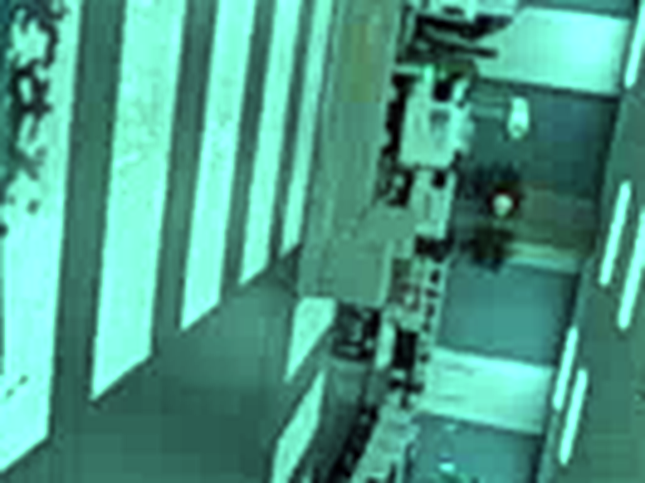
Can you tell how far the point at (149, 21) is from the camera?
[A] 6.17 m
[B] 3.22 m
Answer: B
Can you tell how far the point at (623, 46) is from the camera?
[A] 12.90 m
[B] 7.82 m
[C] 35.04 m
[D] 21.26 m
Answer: A
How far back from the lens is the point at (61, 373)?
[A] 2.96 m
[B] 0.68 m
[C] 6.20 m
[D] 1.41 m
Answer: A
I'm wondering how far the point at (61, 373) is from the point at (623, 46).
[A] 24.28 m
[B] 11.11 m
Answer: B
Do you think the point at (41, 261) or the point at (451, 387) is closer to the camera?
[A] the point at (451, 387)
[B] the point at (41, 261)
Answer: B
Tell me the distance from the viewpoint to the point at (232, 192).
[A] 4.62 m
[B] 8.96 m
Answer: A
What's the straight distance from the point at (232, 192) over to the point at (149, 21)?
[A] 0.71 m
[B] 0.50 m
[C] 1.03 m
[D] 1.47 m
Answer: D
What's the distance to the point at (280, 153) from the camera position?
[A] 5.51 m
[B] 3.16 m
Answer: A
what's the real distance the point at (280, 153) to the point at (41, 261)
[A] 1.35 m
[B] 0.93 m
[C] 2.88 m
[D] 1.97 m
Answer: C
